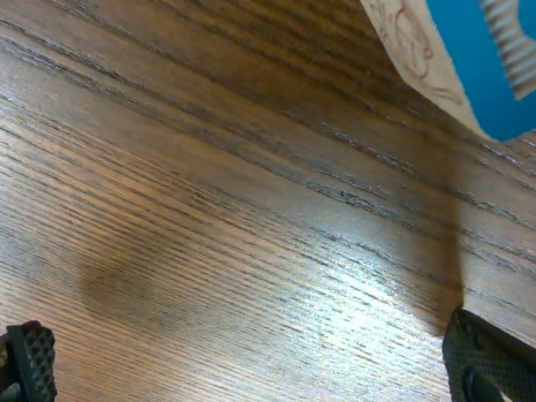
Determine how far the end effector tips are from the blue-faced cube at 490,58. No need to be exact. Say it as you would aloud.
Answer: three inches
